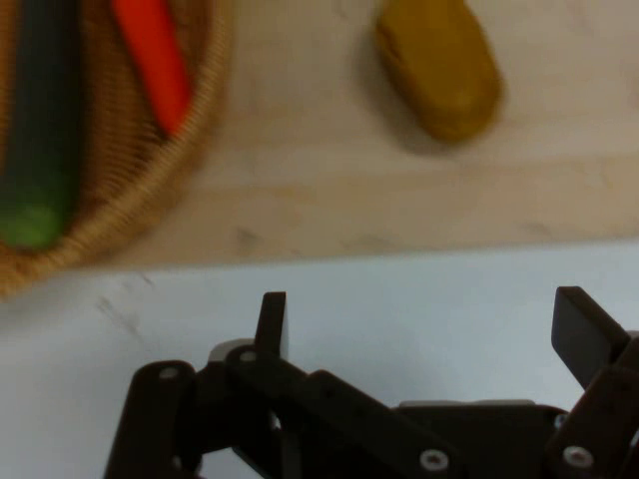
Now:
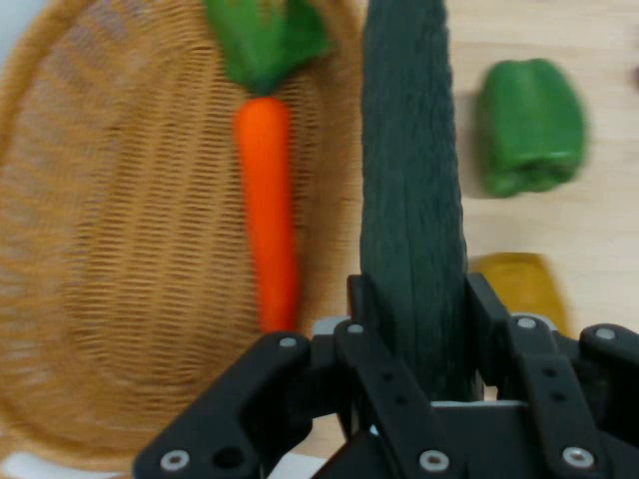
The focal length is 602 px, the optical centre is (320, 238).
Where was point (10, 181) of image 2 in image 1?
out of view
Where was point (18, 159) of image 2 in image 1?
out of view
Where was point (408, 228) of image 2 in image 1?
out of view
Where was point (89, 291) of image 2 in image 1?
out of view
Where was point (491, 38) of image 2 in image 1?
out of view
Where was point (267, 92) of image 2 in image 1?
out of view
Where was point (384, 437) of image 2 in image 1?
on the gripper
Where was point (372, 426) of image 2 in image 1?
on the gripper
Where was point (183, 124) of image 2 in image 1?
out of view
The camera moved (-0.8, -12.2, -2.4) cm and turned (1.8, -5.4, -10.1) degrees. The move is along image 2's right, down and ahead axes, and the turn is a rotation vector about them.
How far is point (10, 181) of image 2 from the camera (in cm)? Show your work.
Match in image 1: out of view, so can't triangulate
Depth by eye ≈ 43.1 cm
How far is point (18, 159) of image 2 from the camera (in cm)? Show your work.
Match in image 1: out of view, so can't triangulate
Depth by eye ≈ 43.7 cm
